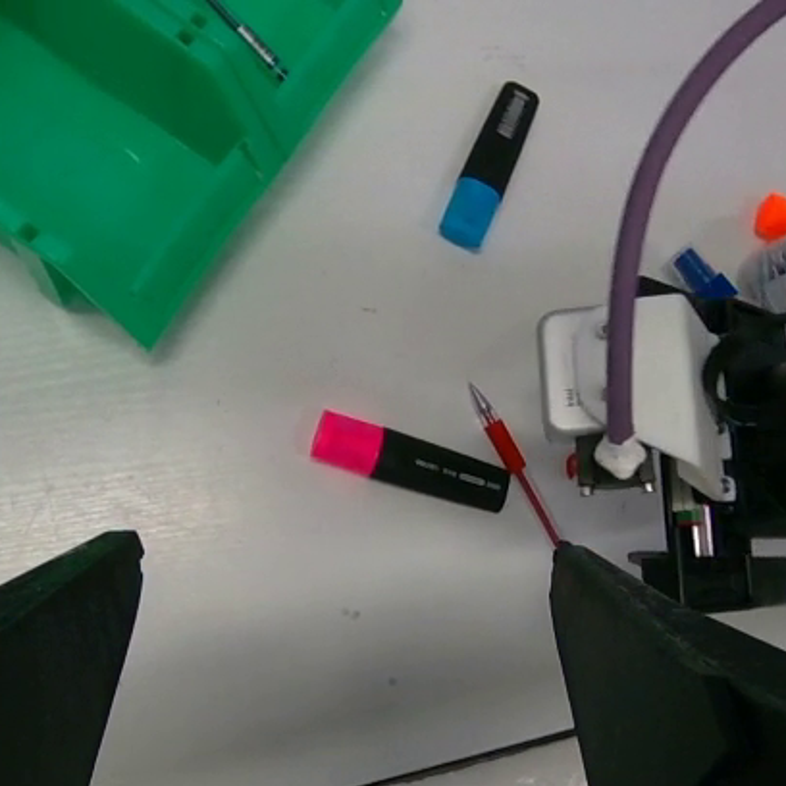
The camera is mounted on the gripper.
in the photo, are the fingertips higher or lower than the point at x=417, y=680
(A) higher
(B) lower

A

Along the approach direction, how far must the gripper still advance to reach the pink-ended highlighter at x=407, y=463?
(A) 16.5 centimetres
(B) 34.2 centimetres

A

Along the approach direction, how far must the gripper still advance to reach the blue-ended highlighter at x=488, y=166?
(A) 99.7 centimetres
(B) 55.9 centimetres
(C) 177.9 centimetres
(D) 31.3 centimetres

D

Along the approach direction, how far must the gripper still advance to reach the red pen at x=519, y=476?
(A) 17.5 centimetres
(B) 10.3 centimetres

A

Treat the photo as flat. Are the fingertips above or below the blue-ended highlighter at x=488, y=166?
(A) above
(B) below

B

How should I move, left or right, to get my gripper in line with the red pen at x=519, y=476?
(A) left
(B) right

B

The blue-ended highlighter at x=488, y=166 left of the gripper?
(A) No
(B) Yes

A

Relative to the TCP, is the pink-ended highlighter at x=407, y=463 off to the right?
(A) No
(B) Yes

B

